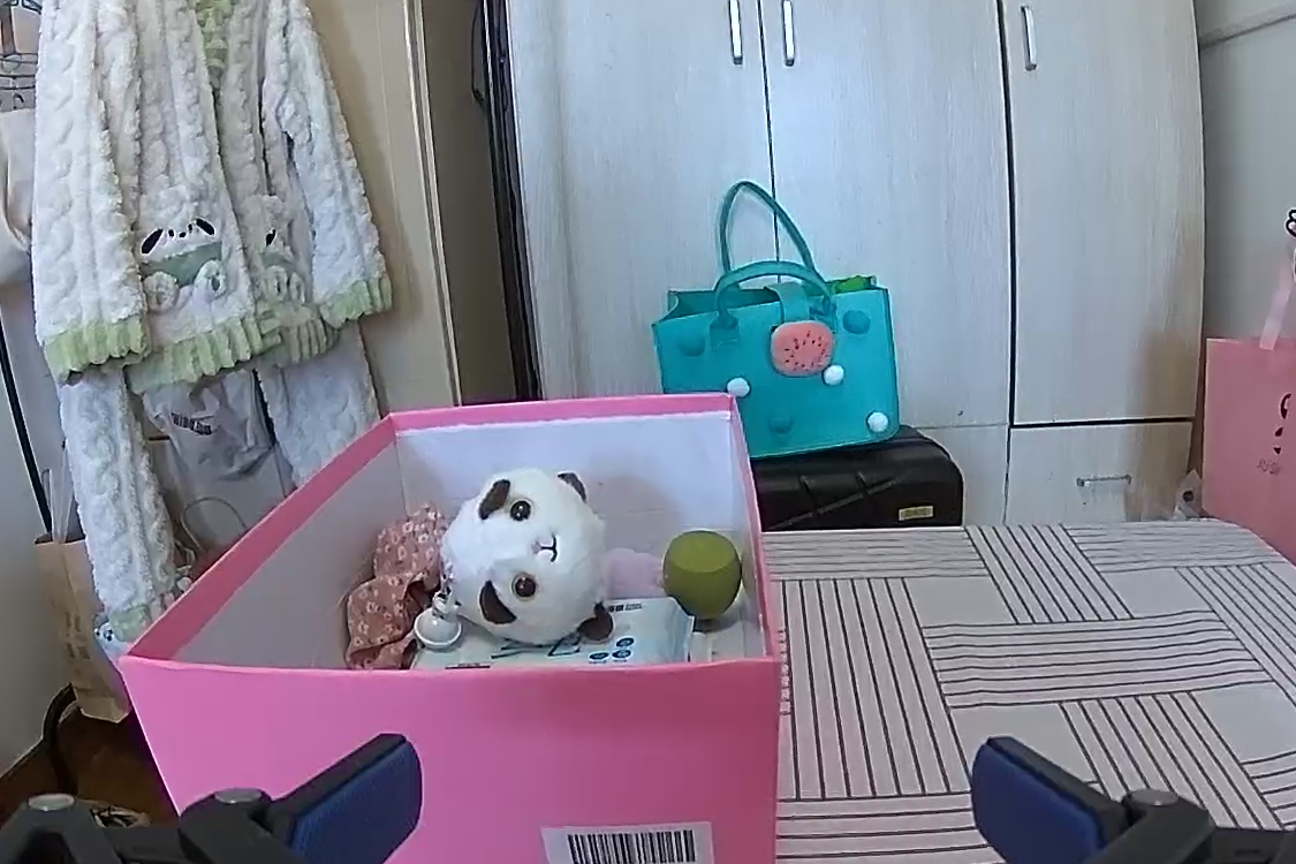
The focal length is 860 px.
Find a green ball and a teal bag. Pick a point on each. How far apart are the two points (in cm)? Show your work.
Green ball: at (698, 563), depth ~ 42.6 cm
Teal bag: at (801, 350), depth ~ 102.2 cm
Offset in the image plane ~ 27.6 cm
Depth offset = 102.2 - 42.6 = 59.6 cm
Distance = sqrt(offset in the image plane**2 + depth offset**2) = sqrt(27.6**2 + 59.6**2) = 65.7 cm
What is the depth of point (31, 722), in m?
1.208
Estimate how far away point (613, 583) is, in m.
0.444
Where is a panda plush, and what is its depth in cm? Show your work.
Location: (525, 547)
Edge pixels: (518, 469), (530, 645)
Apparent size = sqrt((530 - 518)**2 + (645 - 469)**2) = 176 px
True size ~ 7.5 cm
Depth = focal length * true size / apparent size = 860 * 7.5 / 176 = 36.6 cm
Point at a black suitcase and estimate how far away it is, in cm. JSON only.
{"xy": [903, 479], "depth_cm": 106.8}
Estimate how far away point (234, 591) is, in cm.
30.0
